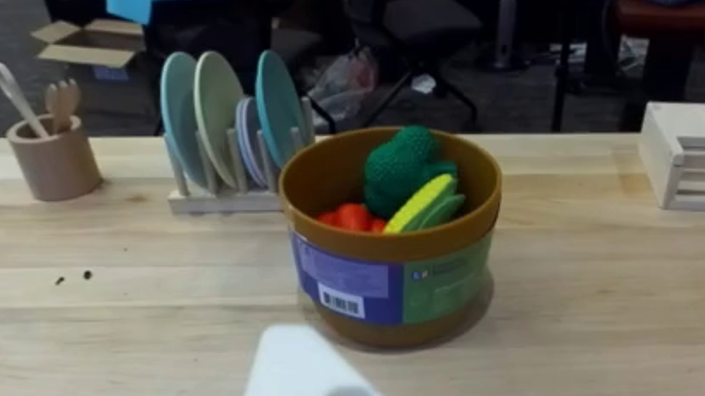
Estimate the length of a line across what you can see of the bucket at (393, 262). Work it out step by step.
Actual span ≈ 12.2 cm
Edge pixels: (290, 238), (492, 238)
Apparent span = 492 − 290 = 202 px
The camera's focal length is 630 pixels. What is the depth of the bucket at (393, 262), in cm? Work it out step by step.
Distance from the camera = focal length × actual span / apparent span = 630 × 12.2 / 202 = 38.0 cm
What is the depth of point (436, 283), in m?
0.371
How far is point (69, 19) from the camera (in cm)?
295.9
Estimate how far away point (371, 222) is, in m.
0.417
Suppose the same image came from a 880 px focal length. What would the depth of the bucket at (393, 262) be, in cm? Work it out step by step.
Distance from the camera = focal length × actual span / apparent span = 880 × 12.2 / 202 = 53.1 cm
